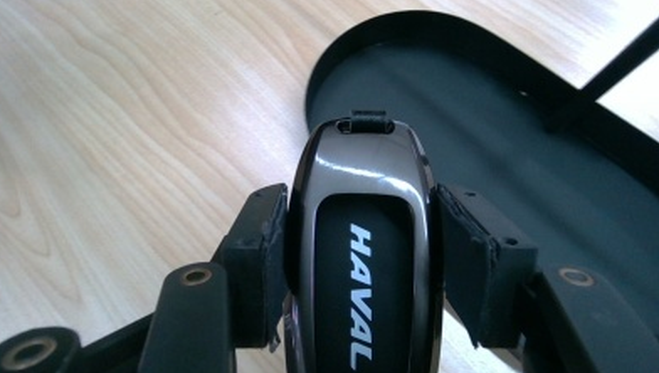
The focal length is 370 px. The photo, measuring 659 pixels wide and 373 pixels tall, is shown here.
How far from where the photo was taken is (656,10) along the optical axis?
0.979 ft

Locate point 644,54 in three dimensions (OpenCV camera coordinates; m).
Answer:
(0.158, -0.066, 0.183)

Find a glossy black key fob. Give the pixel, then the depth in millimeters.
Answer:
(362, 242), 88 millimeters

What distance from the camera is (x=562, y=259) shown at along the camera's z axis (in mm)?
230

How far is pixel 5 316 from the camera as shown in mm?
227

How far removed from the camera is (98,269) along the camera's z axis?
23.6 cm

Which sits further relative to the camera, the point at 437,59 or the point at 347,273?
the point at 437,59

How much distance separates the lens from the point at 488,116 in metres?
0.266

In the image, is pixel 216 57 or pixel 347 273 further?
pixel 216 57

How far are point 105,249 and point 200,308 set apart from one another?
0.222m

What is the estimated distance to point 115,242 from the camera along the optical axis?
0.242 meters

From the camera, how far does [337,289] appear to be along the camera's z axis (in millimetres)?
86

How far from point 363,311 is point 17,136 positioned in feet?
1.021

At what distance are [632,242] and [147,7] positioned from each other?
0.405 meters

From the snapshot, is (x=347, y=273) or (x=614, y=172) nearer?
(x=347, y=273)

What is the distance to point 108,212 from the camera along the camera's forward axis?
0.249 m

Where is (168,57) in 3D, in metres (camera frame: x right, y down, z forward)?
(-0.128, -0.103, 0.291)

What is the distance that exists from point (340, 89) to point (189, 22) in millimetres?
142
